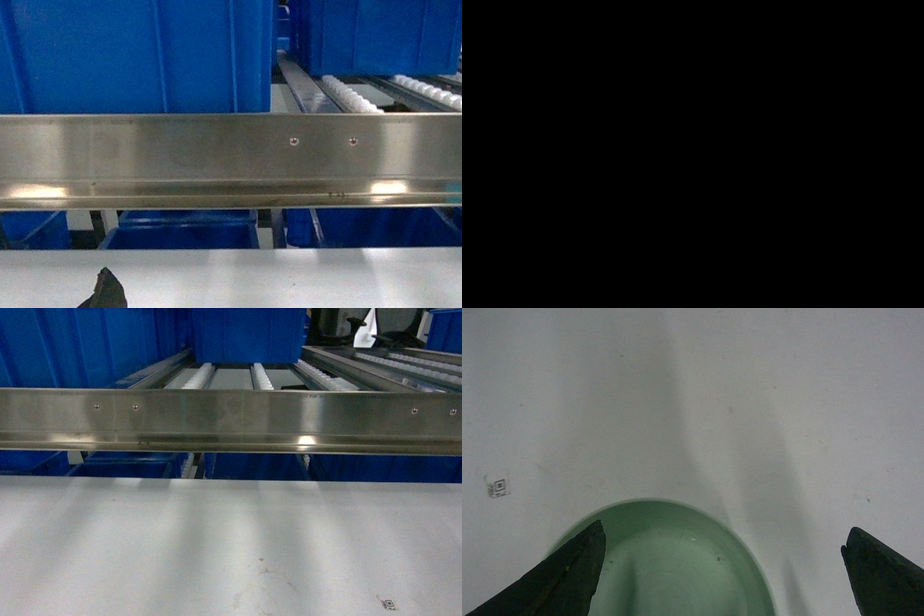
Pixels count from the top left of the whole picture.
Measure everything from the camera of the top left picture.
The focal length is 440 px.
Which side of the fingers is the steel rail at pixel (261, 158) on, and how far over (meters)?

Estimate: 0.018 m to the left.

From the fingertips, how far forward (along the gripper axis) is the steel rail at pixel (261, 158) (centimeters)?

31.2 cm in the pointing direction.

